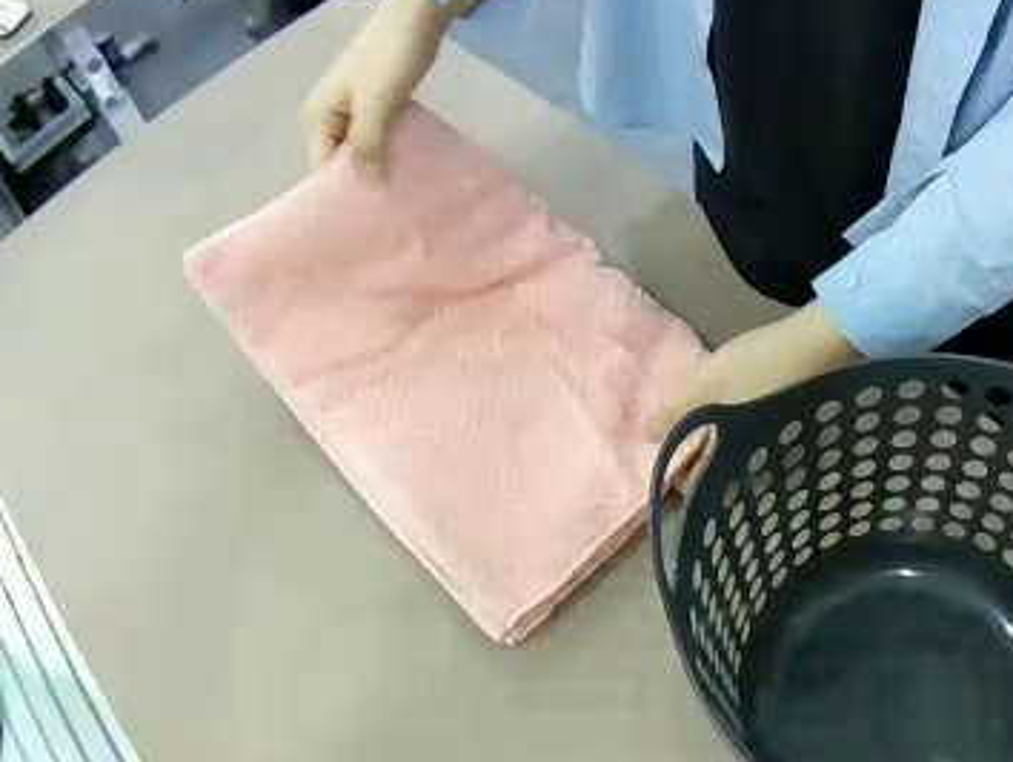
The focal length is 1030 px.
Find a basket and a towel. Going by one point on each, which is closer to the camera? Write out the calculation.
Basket: at (968, 614), depth ≈ 60.8 cm
Towel: at (447, 350), depth ≈ 73.9 cm
Depths: 60.8 < 73.9
Closer: basket
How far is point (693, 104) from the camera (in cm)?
74.4
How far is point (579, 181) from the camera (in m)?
0.839
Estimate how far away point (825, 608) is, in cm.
62.2
